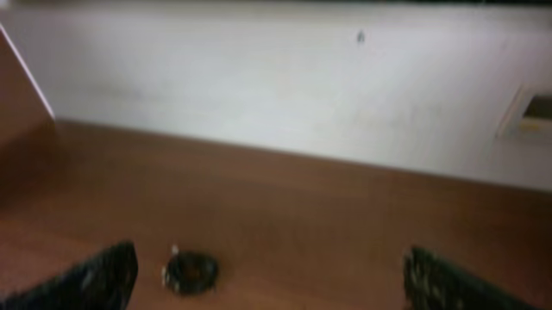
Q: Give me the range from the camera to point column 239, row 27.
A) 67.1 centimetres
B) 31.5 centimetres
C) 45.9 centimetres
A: A) 67.1 centimetres
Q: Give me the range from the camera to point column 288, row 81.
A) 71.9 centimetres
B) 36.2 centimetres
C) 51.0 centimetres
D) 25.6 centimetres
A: A) 71.9 centimetres
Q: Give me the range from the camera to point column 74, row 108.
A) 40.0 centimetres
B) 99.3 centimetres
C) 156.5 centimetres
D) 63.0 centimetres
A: B) 99.3 centimetres
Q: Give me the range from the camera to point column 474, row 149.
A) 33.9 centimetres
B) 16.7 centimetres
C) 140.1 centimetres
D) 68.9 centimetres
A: D) 68.9 centimetres
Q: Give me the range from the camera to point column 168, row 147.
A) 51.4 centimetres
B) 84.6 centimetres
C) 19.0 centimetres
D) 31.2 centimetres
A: B) 84.6 centimetres
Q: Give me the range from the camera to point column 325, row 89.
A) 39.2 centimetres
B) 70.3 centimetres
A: B) 70.3 centimetres
